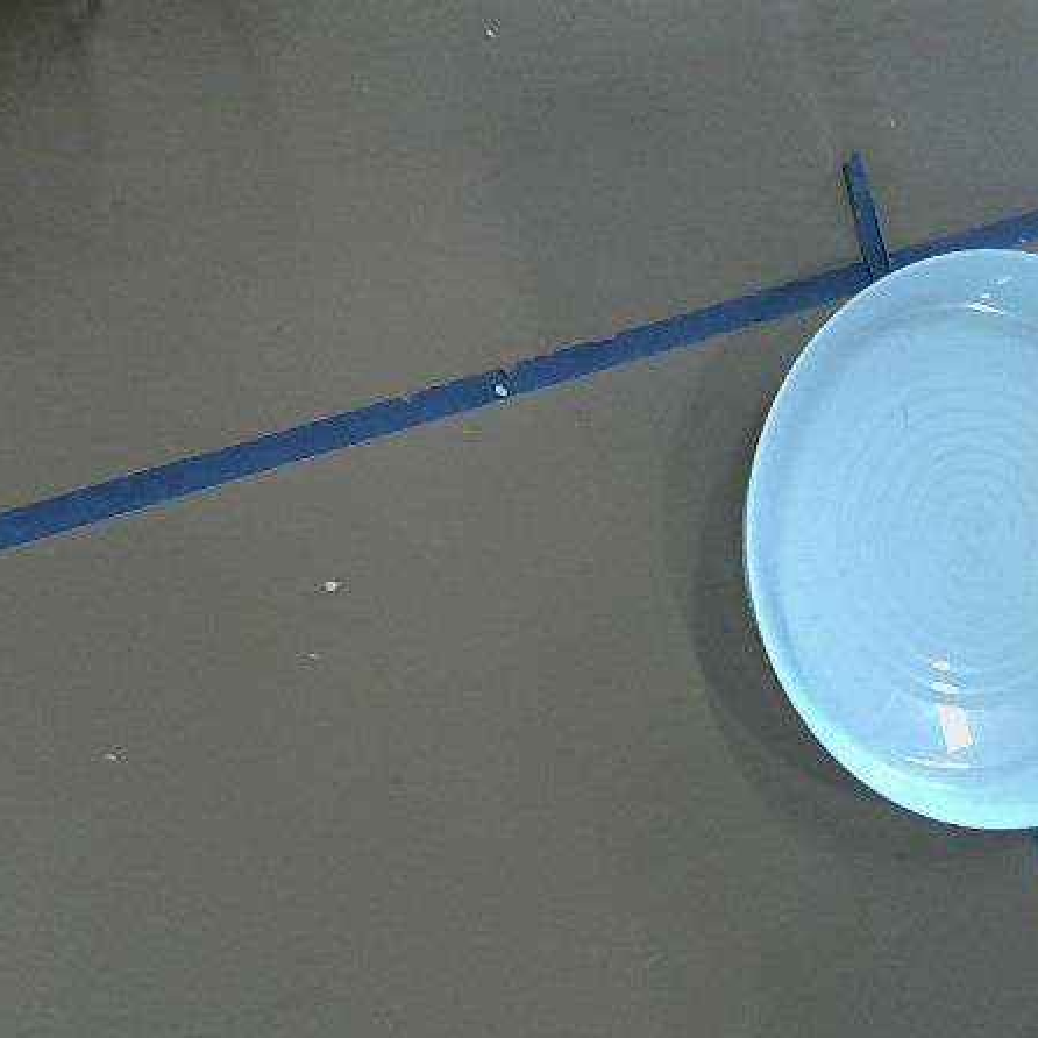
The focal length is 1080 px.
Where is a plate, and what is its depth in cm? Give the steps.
Pixel: (994, 501)
Opposite edges: (993, 252), (993, 827)
Size in pixels = 827 − 252 = 575 px
True size ≈ 17.5 cm
Depth = focal length × true size / size in pixels = 1080 × 17.5 / 575 = 32.9 cm
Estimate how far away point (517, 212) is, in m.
0.303
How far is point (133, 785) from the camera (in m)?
0.279
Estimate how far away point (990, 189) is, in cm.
33.7
